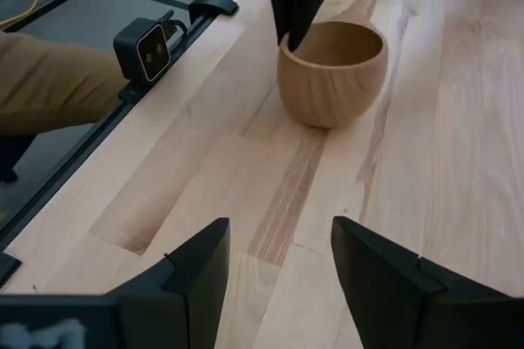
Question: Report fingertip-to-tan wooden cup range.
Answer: 0.183 m

